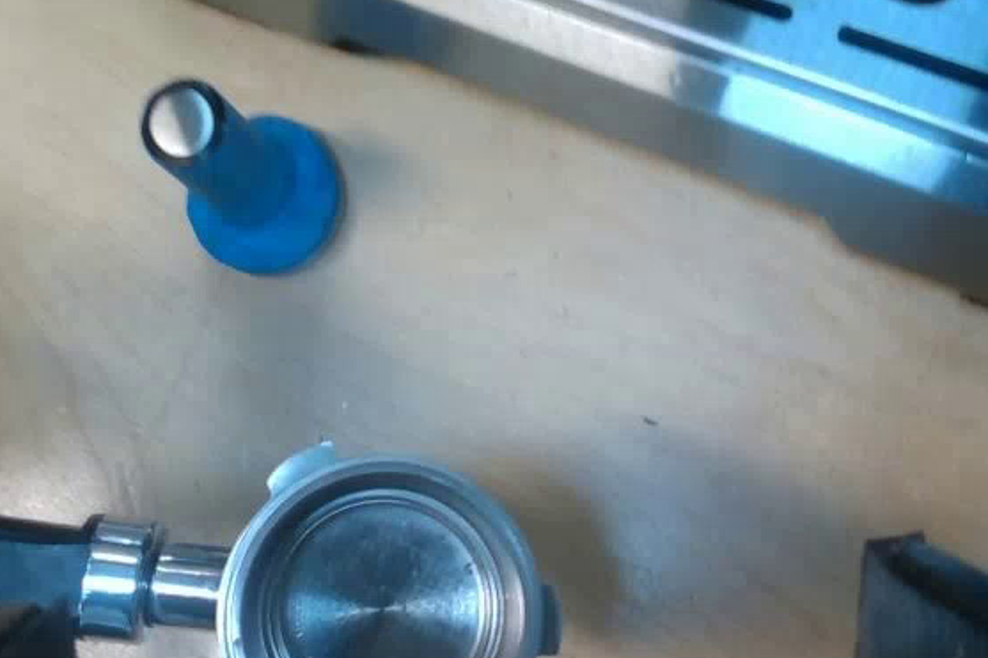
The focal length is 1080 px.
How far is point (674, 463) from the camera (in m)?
0.32
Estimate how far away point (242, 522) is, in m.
0.35
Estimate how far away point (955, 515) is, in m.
0.30
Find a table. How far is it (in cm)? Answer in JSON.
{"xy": [651, 369], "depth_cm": 32.5}
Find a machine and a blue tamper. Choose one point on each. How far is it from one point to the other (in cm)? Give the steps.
Machine: pixel (651, 68), depth ≈ 28.0 cm
Blue tamper: pixel (252, 181), depth ≈ 31.4 cm
Offset in the image plane ≈ 11.1 cm
Depth offset = 31.4 − 28.0 = 3.4 cm
Distance = √(offset in the image plane² + depth offset²) = √(11.1² + 3.4²) = 11.6 cm
